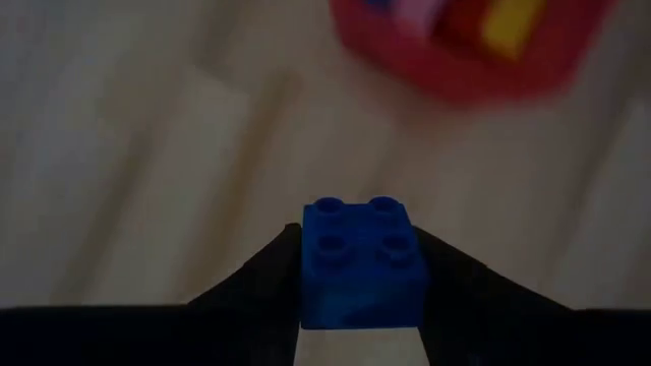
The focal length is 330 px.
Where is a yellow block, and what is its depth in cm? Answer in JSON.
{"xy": [512, 18], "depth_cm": 19.6}
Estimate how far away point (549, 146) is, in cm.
21.6
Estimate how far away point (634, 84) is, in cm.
21.8
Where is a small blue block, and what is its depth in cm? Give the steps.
Position in the image: (364, 275)
Edges: (301, 263), (424, 263)
Size in pixels = 424 − 301 = 123 px
Physical size ≈ 3.2 cm
Distance from the camera = focal length × physical size ÷ size in pixels = 330 × 3.2 ÷ 123 = 8.6 cm
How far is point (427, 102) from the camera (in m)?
0.21
